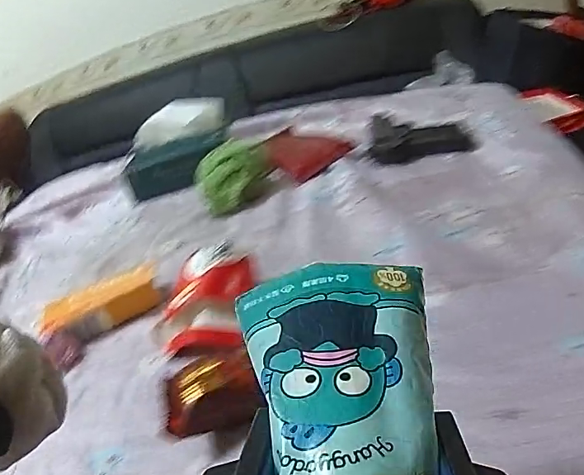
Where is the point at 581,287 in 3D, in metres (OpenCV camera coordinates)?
(0.172, 0.027, 0.267)

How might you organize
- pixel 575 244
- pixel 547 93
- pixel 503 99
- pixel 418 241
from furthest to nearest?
pixel 547 93 > pixel 503 99 > pixel 418 241 > pixel 575 244

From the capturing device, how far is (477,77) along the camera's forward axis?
1362 millimetres

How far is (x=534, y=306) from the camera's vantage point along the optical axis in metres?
0.27

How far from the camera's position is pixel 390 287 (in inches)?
4.83

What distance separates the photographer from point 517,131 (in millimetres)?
521

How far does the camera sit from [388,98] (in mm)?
761

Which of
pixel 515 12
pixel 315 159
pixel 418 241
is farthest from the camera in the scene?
pixel 515 12

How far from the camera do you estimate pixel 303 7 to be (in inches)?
67.38

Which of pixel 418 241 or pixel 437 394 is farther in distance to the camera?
pixel 418 241

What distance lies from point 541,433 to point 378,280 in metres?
0.14

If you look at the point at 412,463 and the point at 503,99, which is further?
the point at 503,99

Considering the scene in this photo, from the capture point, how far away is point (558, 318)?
0.827 feet

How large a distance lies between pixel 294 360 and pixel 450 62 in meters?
1.46

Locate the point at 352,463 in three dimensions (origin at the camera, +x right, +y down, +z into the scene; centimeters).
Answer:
(1.1, 4.2, 8.7)

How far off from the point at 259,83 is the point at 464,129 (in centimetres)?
119.0

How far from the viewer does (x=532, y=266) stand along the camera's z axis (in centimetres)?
30.3

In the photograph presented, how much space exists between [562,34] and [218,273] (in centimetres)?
121.9

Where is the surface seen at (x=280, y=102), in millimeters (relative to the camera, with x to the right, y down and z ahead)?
(-42, -441, 1615)

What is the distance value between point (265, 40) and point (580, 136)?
3.507ft

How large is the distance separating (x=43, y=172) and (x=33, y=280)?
152.8cm

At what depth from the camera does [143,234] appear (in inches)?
21.43

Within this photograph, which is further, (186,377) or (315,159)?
(315,159)
